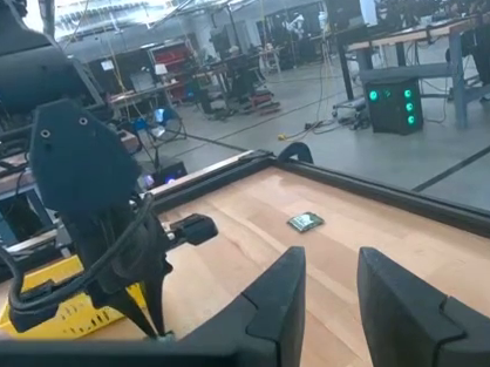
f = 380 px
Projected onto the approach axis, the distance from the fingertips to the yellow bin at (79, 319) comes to 241 mm.
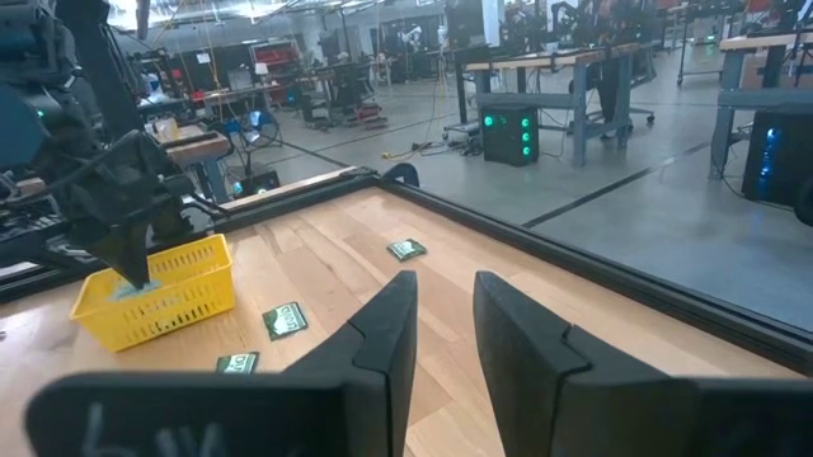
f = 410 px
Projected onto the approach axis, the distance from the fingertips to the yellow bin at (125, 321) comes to 259 mm.
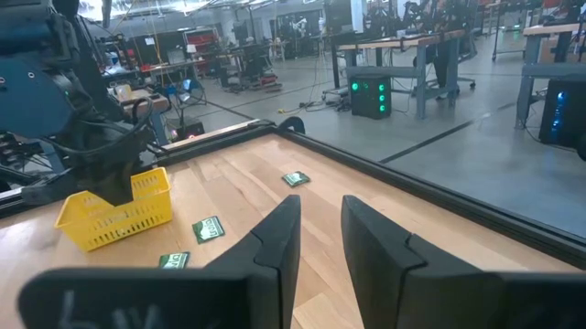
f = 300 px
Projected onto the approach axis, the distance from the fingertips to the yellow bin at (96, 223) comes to 264 mm.
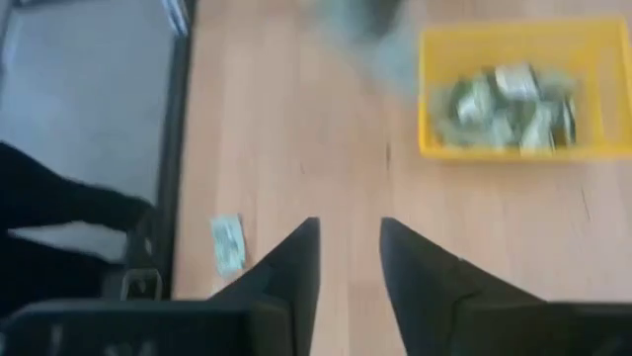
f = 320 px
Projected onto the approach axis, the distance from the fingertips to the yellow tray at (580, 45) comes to 195 mm.
